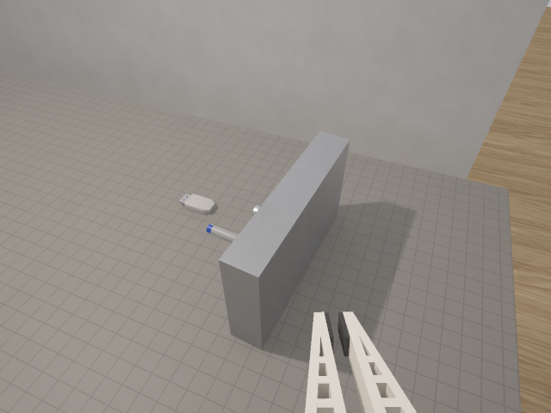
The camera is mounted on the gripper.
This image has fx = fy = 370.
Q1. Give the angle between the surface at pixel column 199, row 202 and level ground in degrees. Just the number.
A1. 1

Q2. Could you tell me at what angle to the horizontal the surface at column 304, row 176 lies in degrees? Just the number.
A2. 0

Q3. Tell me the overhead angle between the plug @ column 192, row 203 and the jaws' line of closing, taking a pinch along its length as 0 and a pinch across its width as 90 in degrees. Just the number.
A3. 24

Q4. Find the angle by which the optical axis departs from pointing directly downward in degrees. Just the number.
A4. 46

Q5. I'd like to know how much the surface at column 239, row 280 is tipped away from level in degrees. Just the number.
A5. 90

